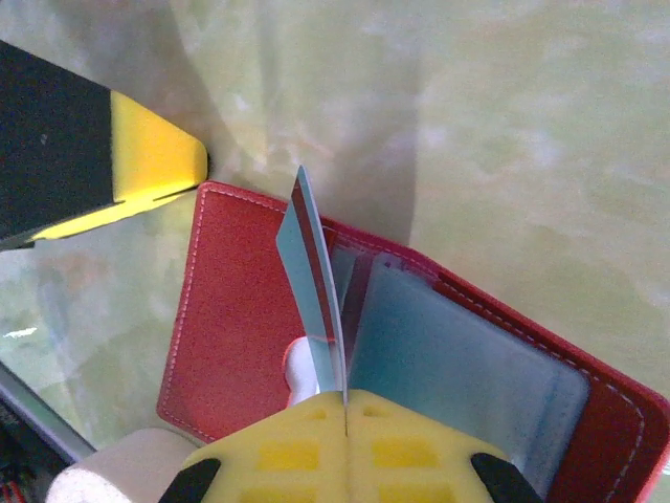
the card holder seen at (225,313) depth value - 16 cm
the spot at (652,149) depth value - 9 cm
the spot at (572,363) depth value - 10 cm
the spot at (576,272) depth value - 10 cm
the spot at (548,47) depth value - 10 cm
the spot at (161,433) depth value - 20 cm
